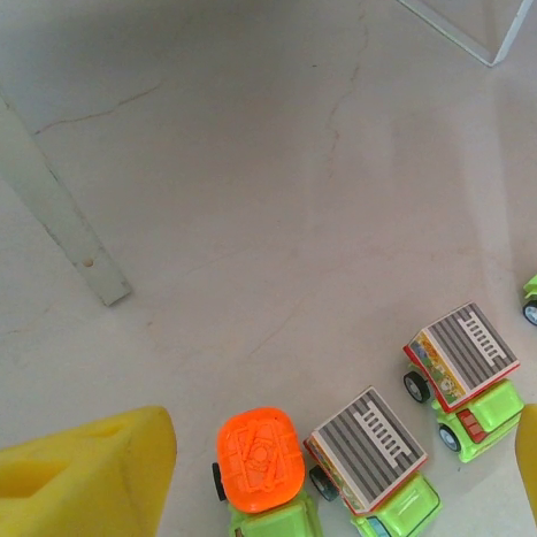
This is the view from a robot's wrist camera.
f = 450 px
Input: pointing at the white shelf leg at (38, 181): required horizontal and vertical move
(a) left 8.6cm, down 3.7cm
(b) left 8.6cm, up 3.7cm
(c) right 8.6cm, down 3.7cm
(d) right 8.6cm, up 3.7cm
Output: (b) left 8.6cm, up 3.7cm
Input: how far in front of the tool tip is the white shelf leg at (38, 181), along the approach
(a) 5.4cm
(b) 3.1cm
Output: (a) 5.4cm
